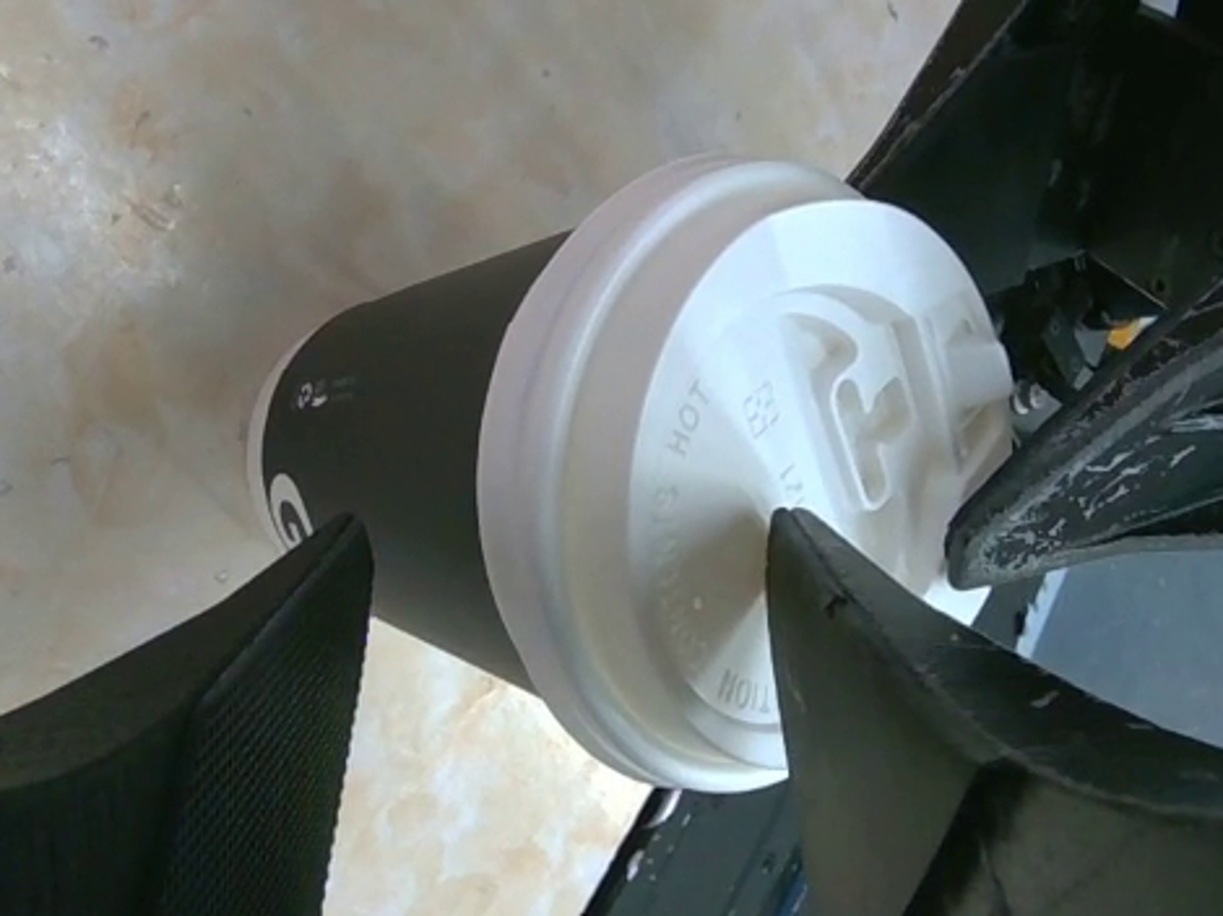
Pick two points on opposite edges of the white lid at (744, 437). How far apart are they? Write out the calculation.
Actual span ~ 8.2 cm
Edges: (671, 785), (801, 168)
Apparent span = sqrt((801 - 671)**2 + (785 - 168)**2) = 631 px
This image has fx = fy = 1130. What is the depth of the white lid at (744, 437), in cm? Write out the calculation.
Depth = focal length * actual span / apparent span = 1130 * 8.2 / 631 = 14.7 cm
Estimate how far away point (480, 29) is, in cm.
26.7
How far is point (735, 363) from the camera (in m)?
0.140
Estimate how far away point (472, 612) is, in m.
0.148
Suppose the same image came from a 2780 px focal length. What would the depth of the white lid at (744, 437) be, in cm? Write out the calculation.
Depth = focal length * actual span / apparent span = 2780 * 8.2 / 631 = 36.1 cm
